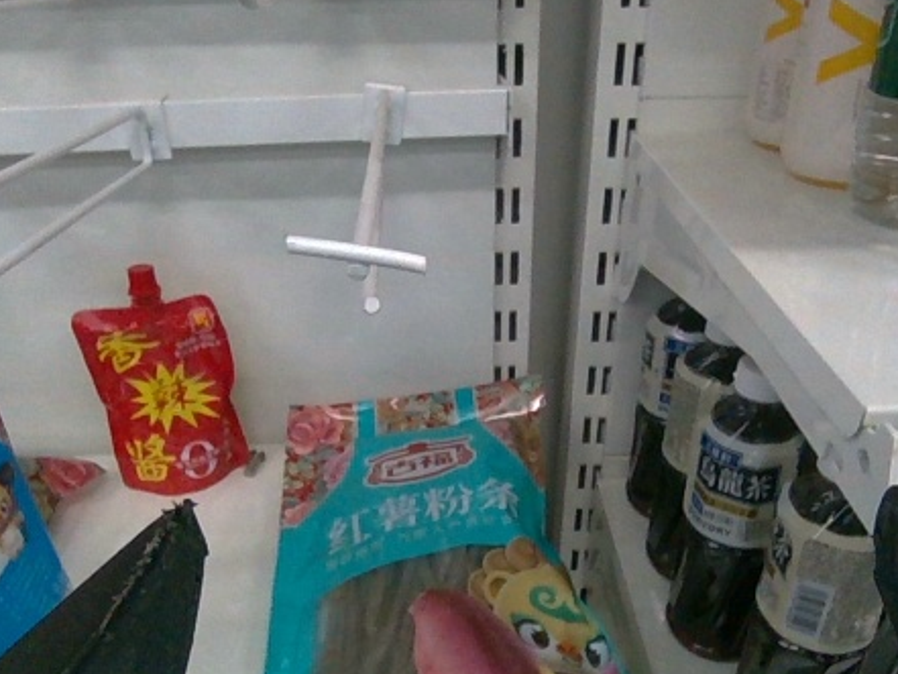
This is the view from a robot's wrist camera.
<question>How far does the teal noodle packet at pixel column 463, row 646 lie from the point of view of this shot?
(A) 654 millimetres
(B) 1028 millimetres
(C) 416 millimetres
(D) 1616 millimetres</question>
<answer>(C)</answer>
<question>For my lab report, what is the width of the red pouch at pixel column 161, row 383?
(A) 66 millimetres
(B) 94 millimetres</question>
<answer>(B)</answer>
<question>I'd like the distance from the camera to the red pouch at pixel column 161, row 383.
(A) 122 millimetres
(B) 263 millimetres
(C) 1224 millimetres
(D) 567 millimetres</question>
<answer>(D)</answer>
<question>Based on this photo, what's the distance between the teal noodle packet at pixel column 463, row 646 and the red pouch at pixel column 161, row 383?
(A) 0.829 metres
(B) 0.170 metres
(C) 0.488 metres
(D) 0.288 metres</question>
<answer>(D)</answer>
